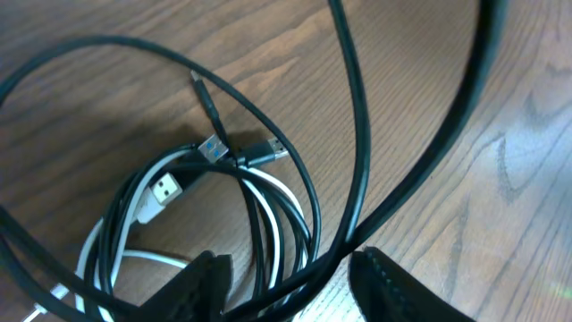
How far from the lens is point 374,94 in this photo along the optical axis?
0.776 feet

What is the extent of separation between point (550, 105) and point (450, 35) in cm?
14.0

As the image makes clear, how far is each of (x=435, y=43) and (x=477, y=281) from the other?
0.697 ft

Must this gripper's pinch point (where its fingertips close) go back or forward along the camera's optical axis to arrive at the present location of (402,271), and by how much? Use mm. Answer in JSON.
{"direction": "back", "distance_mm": 19}

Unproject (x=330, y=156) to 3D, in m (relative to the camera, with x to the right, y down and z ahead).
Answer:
(0.030, -0.003, 0.211)

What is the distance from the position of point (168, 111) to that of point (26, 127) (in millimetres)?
74

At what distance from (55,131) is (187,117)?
7.1cm

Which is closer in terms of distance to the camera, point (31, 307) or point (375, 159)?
point (31, 307)

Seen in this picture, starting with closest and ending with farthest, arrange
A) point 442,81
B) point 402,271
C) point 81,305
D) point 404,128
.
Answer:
point 402,271, point 81,305, point 404,128, point 442,81

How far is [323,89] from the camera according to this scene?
222mm

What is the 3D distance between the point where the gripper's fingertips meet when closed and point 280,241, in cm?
8.1

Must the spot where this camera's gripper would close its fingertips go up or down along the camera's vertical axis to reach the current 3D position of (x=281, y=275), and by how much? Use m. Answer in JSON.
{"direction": "down", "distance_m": 0.034}

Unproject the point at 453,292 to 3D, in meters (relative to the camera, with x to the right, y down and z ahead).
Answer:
(0.126, 0.099, 0.219)

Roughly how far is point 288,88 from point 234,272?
131mm

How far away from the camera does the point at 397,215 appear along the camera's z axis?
0.22 m

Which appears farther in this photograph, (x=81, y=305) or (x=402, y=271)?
(x=81, y=305)

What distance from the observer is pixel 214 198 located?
7.07 inches

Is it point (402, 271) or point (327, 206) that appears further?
point (327, 206)

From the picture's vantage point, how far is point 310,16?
0.23m

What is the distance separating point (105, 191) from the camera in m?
0.16

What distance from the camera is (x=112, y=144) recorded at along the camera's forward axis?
168mm

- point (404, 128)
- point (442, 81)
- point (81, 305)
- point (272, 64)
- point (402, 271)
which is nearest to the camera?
point (402, 271)

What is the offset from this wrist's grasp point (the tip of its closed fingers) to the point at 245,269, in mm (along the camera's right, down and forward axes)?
(-25, 32, 81)

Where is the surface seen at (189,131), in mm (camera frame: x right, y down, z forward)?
(-62, -19, 184)

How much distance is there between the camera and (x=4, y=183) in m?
0.15

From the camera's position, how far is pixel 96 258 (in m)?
0.14

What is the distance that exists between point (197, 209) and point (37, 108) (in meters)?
0.10
